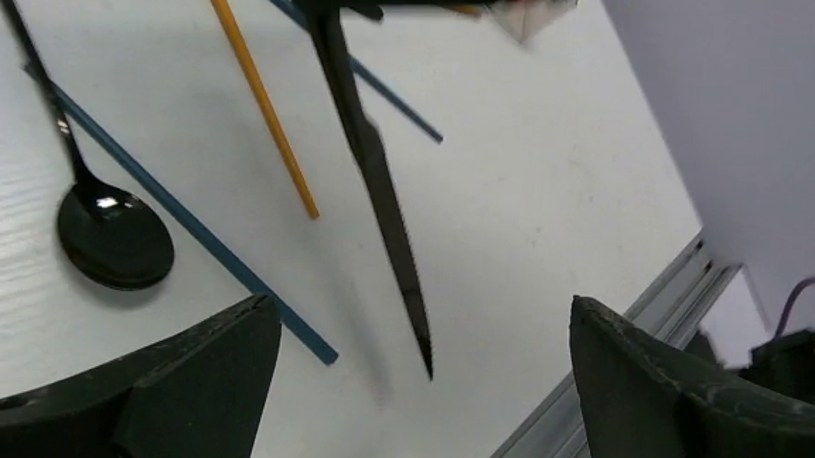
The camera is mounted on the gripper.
For the fingers to line up with the small black spoon at (115, 238), the hand should shift 4.8 inches left.
Along the tool axis, the thin blue-grey chopstick at (228, 259) sits beyond the tool tip by 3.1 inches.
Compared with the jaws, the thin blue-grey chopstick at (228, 259) is off to the left.
